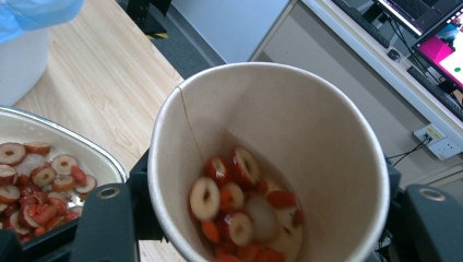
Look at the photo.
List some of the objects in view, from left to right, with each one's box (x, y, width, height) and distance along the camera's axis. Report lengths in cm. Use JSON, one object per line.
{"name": "white bucket", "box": [0, 28, 49, 78], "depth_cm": 27.1}
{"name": "metal bowl", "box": [0, 106, 128, 100], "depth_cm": 18.3}
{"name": "red date slice", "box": [23, 142, 28, 14], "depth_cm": 17.9}
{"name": "red date slice", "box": [31, 166, 26, 21], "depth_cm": 17.6}
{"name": "red date slice", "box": [74, 175, 23, 19], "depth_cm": 19.5}
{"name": "white desk", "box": [302, 0, 161, 150], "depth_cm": 114.4}
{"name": "black keyboard", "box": [332, 0, 58, 49], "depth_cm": 140.6}
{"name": "black computer mouse", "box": [387, 49, 14, 12], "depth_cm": 122.6}
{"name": "black keyboard", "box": [407, 66, 56, 55], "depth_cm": 118.2}
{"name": "computer monitor", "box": [413, 4, 50, 89], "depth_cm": 138.4}
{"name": "white power socket", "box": [414, 124, 32, 22], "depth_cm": 109.9}
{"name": "white power socket", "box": [428, 138, 33, 22], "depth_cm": 108.8}

